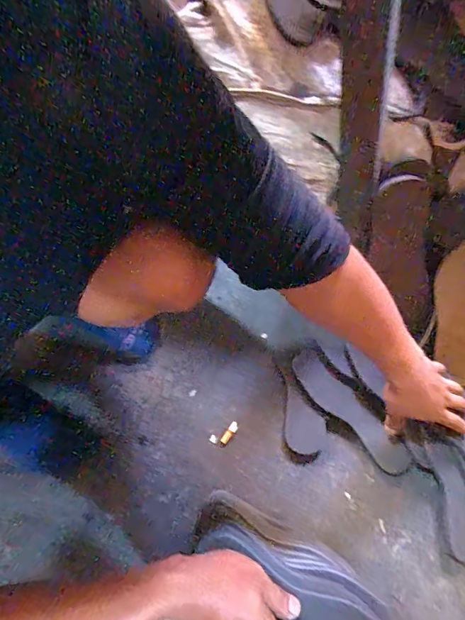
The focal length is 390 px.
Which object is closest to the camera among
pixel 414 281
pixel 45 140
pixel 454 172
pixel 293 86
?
pixel 45 140

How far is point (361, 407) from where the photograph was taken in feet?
2.047

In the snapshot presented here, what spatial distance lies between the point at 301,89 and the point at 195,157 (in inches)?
10.95

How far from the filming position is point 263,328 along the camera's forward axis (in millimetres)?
669

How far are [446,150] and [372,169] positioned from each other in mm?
113

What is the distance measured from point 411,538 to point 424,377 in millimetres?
273

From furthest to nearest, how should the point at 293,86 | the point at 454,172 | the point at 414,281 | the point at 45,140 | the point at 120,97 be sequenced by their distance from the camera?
the point at 414,281 > the point at 454,172 > the point at 293,86 > the point at 45,140 > the point at 120,97

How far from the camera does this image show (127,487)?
61.5 centimetres

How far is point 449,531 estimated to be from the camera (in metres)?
0.583

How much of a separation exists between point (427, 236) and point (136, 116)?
1.521ft

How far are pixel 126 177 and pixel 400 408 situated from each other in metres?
0.442

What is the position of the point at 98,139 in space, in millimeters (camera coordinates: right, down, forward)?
(-105, -134, 308)

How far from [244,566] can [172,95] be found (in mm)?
406

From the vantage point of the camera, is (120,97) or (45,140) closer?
(120,97)

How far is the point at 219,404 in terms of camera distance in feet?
2.179

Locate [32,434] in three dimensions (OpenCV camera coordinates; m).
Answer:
(-0.305, 0.190, 0.597)

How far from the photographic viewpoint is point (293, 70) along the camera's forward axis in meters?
0.487

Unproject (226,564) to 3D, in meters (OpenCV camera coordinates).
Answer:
(-0.006, 0.238, 0.367)

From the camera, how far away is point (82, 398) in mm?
640

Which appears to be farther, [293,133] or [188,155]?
[293,133]

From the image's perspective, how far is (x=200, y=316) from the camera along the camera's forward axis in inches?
26.84

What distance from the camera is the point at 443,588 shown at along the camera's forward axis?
0.570 meters

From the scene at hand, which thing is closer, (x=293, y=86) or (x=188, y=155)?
(x=188, y=155)
